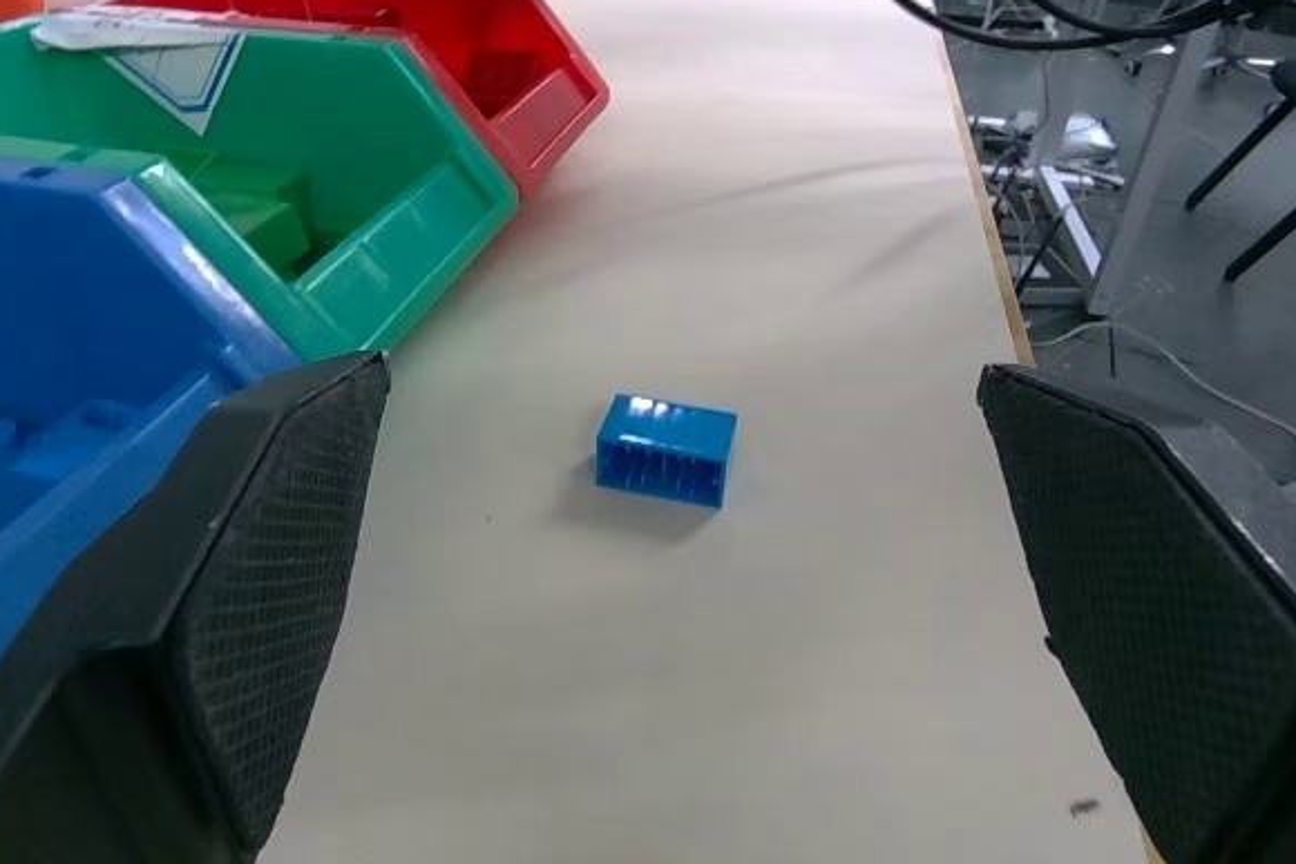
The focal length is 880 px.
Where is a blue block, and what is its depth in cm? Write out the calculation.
Position in the image: (669, 449)
Edge pixels: (597, 438), (728, 462)
Size in pixels = sqrt((728 - 597)^2 + (462 - 438)^2) = 133 px
Physical size: about 3.2 cm
Distance = focal length * physical size / size in pixels = 880 * 3.2 / 133 = 21.2 cm
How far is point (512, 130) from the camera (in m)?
0.312
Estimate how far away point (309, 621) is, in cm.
7.5
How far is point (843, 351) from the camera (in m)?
0.269
